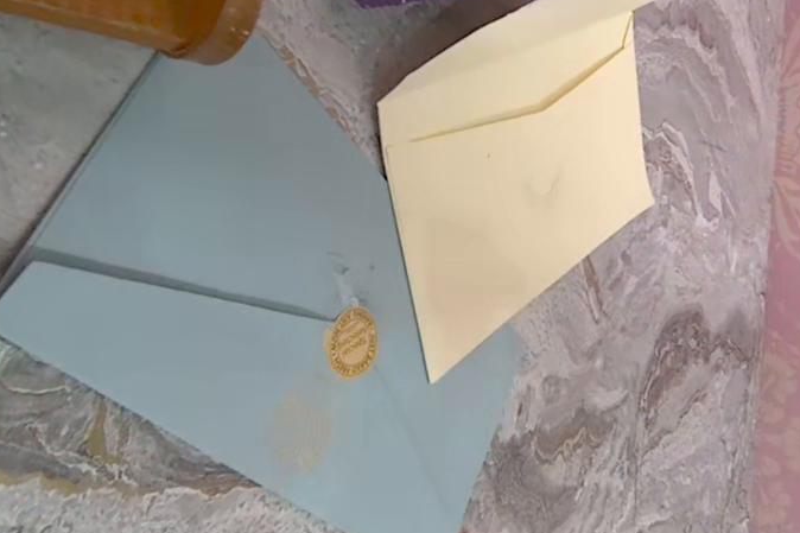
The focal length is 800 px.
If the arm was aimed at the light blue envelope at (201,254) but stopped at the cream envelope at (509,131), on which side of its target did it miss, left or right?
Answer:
right
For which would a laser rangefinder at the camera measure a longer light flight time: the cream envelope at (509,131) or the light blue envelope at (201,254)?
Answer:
the cream envelope
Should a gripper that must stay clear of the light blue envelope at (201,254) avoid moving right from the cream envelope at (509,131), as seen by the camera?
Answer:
no
